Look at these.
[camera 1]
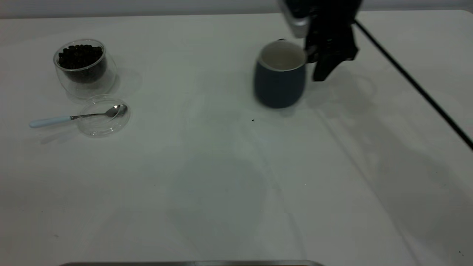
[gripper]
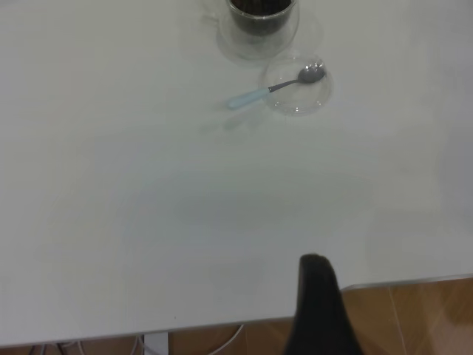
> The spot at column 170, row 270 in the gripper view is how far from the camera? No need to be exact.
47 cm
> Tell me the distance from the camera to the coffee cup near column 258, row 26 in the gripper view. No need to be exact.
53 cm
